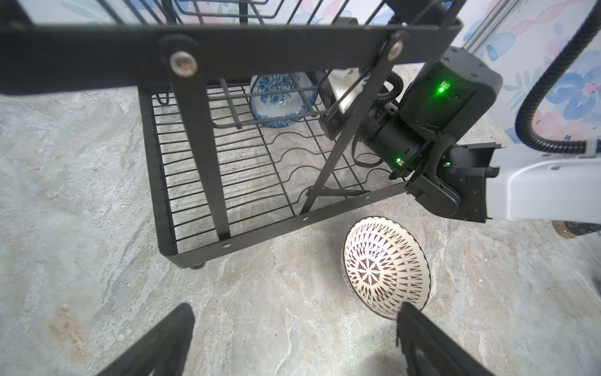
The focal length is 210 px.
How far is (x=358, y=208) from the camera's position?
1.155 ft

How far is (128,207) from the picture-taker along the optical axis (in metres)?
0.277

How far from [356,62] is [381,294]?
269mm

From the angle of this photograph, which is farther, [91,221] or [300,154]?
[300,154]

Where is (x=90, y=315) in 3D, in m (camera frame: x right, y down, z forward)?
(-0.215, 0.121, 0.220)

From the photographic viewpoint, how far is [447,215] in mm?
240

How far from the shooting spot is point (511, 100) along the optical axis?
0.585 m

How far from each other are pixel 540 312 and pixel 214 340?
0.494 meters

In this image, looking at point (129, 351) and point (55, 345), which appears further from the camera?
point (55, 345)

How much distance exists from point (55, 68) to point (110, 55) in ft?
0.049

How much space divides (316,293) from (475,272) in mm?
276

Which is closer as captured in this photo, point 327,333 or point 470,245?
point 327,333

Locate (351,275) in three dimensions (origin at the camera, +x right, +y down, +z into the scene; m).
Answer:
(0.074, 0.104, 0.282)

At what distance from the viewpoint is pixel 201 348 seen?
0.228 meters

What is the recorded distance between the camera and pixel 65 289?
0.740 feet

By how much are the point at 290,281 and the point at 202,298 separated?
0.107 metres

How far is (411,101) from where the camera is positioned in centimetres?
21.7

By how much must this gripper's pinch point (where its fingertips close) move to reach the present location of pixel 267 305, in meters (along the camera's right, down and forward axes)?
(-0.034, 0.079, 0.166)

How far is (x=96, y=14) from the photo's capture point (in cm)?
32.9

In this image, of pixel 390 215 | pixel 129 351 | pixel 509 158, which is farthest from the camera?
pixel 390 215

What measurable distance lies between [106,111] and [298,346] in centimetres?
42.9

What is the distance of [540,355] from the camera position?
0.304m

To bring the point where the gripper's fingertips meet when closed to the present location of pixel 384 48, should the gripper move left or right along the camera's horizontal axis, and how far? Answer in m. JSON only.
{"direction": "right", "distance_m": 0.042}

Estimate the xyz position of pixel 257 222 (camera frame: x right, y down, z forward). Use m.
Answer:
(-0.055, 0.041, 0.303)

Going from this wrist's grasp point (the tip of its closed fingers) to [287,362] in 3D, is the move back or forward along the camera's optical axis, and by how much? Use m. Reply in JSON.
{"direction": "forward", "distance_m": 0.144}

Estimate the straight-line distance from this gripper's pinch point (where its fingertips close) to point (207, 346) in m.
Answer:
0.197

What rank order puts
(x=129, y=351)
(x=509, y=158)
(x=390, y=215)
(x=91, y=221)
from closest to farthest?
(x=129, y=351), (x=509, y=158), (x=91, y=221), (x=390, y=215)
